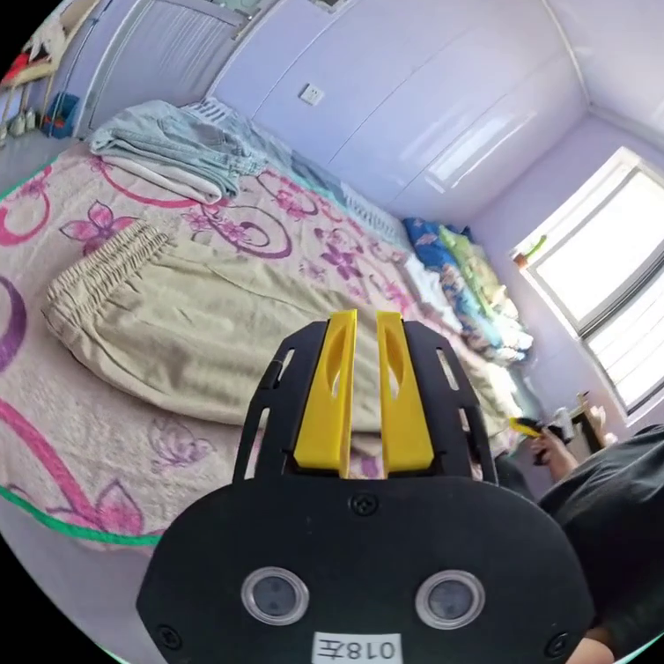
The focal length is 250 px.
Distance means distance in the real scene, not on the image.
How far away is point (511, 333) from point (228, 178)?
223.5 centimetres

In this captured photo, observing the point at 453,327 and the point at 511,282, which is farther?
the point at 511,282

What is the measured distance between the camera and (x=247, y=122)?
1.539 m

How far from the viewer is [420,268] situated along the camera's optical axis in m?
1.686

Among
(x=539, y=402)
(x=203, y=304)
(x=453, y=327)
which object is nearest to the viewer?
(x=203, y=304)

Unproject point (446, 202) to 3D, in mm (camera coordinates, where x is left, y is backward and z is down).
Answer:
(-1376, -2542, -1592)

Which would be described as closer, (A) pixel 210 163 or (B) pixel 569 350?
(A) pixel 210 163

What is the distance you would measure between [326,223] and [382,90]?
5.450 ft

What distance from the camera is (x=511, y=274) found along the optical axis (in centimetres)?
227.7

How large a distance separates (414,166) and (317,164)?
1.068m

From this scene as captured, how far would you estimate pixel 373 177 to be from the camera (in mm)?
2249

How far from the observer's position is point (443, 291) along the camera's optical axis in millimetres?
1840

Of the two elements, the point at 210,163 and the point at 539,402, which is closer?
the point at 210,163

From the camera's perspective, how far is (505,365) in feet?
6.098

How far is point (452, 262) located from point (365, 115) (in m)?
1.634

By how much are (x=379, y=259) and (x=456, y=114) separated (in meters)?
1.997

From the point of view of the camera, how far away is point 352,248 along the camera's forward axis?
126.5 cm

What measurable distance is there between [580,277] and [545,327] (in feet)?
2.333

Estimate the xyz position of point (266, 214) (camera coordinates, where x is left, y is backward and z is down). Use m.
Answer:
(0.280, -0.930, -0.470)

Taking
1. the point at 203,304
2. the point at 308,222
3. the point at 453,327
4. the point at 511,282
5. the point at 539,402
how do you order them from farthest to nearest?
the point at 511,282
the point at 539,402
the point at 453,327
the point at 308,222
the point at 203,304

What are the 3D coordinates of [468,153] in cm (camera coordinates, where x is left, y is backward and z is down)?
(-148.3, -203.4, -200.8)

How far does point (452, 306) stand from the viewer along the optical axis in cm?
175.0

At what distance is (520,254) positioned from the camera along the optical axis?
2284mm
